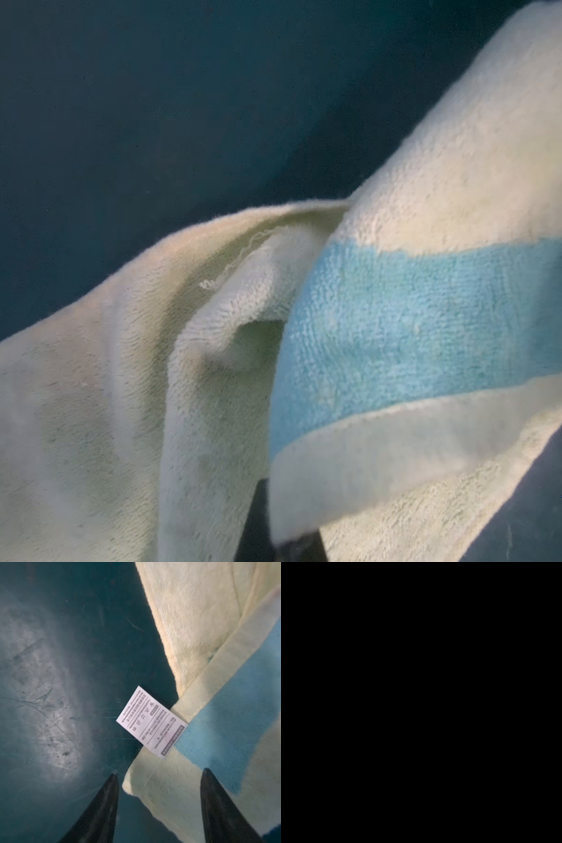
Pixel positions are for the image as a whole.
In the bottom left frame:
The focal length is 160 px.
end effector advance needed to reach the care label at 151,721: 3.3 cm
